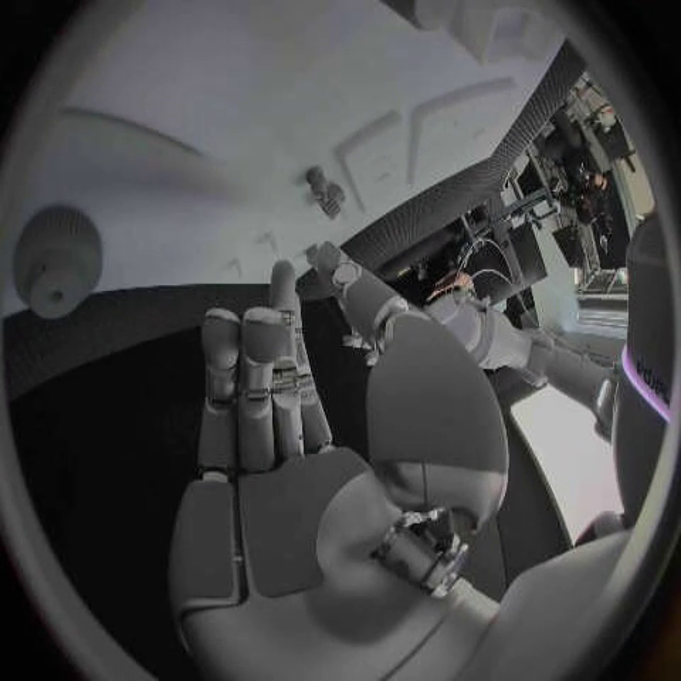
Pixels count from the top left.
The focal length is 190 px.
The distance from the camera to the spot at pixel (474, 200) comes out to three hundred eighty-five millimetres.
The 3D distance between the spot at pixel (341, 380) and the spot at pixel (314, 166) comes to one thousand two hundred thirty millimetres.
The spot at pixel (341, 380) is at a depth of one thousand three hundred one millimetres.
From the viewpoint of this photo, the spot at pixel (314, 166) is one hundred sixteen millimetres away.
The distance between the lens and the spot at pixel (405, 155) is one hundred thirty-four millimetres.
